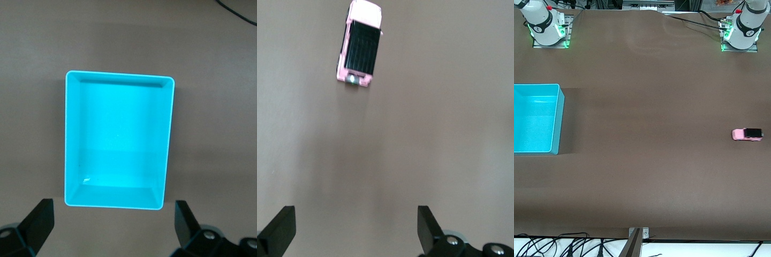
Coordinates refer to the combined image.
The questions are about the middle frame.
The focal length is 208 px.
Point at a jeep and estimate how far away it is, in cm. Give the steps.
Pixel: (360, 45)
Opposite edges: (343, 39), (378, 45)
Apparent size = sqrt((378 - 343)**2 + (45 - 39)**2) = 36 px
True size ~ 5.0 cm
Distance = focal length * true size / apparent size = 208 * 5.0 / 36 = 28.9 cm
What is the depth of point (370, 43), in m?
0.288
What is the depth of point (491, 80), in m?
0.418
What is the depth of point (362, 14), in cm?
28.4
